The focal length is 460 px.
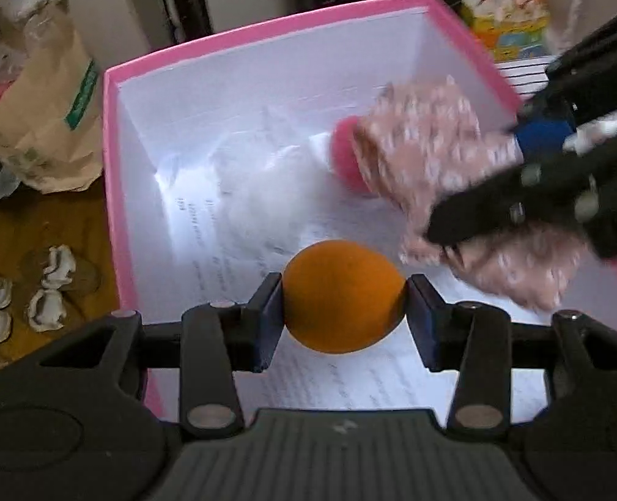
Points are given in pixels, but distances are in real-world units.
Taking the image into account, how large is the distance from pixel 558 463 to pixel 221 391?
0.175 feet

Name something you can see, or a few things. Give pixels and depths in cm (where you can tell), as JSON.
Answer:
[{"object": "pink pompom", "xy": [345, 156]}, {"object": "orange ball", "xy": [344, 296], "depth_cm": 13.6}, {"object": "cloth", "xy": [430, 162]}, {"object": "pink-rimmed box", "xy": [271, 30], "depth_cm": 23.8}]

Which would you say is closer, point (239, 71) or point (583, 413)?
point (583, 413)

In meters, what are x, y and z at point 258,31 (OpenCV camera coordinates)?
(-0.030, -0.122, 0.236)

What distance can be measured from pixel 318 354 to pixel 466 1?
3.899 feet

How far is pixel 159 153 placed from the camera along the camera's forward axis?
0.289 m

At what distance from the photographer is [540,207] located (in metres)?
0.113

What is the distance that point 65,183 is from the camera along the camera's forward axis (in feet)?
2.951

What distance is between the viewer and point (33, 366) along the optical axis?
0.071 m

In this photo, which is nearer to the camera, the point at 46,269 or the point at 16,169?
the point at 16,169

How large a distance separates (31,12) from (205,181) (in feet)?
2.734

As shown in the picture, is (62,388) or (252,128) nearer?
(62,388)

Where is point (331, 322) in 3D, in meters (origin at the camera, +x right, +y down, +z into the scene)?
(0.007, 0.022, 0.137)

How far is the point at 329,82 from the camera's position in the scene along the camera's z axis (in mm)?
279

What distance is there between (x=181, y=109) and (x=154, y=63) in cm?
3.8

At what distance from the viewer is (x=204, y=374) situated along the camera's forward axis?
0.080m

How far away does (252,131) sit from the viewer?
29.5 cm

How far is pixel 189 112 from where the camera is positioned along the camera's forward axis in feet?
0.895
